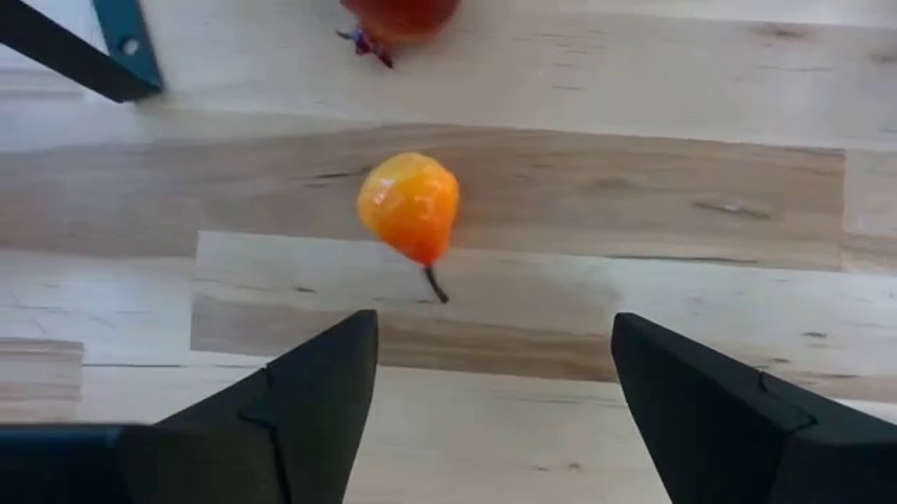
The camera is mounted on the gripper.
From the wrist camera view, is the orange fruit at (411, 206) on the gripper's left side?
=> yes
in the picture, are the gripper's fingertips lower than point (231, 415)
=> no
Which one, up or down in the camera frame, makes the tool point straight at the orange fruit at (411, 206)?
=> up
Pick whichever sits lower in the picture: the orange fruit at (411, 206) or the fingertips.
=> the fingertips
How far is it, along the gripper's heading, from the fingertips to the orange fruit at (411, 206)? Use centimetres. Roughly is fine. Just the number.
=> 4
